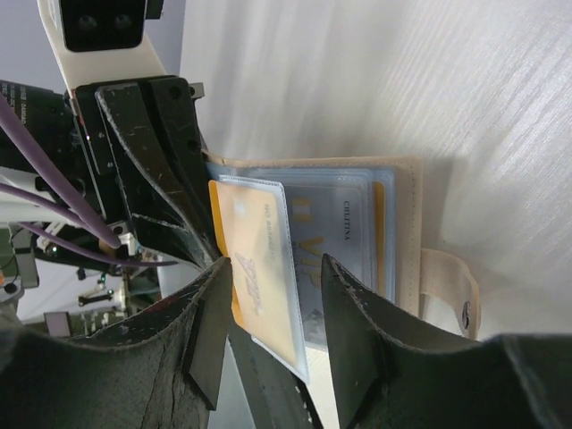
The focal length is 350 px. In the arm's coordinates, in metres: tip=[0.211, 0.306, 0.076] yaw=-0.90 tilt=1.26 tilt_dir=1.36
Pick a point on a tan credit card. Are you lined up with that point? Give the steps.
Tan credit card: pixel (248, 239)
Where the gripper would land if lowered vertically: (277, 264)
Gap right in the image ≈ -0.017 m
Gap up in the image ≈ 0.009 m
Image right, in the arm's axes = (cos(yaw), sin(yaw)) = (cos(-0.90), sin(-0.90)) = (0.622, -0.783)
Image up, in the arm's axes = (-sin(yaw), cos(yaw)) = (0.783, 0.622)
Move = gap right × image right + gap up × image up = -0.017 × (0.622, -0.783) + 0.009 × (0.783, 0.622) = (-0.004, 0.019) m
Target = tip + move = (0.211, 0.306) + (-0.004, 0.019) = (0.207, 0.325) m
Distance to move = √((-0.004)² + 0.019²) = 0.019 m
Lined up (within 0.02 m)? 0.019 < 0.02, so yes
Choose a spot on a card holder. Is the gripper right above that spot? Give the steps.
Card holder: pixel (433, 273)
Where the gripper would land if lowered vertically: (277, 264)
Gap right in the image ≈ 0.030 m
Gap up in the image ≈ -0.003 m
Image right, in the arm's axes = (cos(yaw), sin(yaw)) = (cos(-0.90), sin(-0.90)) = (0.622, -0.783)
Image up, in the arm's axes = (-sin(yaw), cos(yaw)) = (0.783, 0.622)
Move = gap right × image right + gap up × image up = 0.030 × (0.622, -0.783) + (-0.003) × (0.783, 0.622) = (0.016, -0.025) m
Target = tip + move = (0.211, 0.306) + (0.016, -0.025) = (0.227, 0.281) m
Distance to move = √(0.016² + (-0.025)²) = 0.030 m
Lined up (within 0.02 m)? 0.030 ≥ 0.02, so no
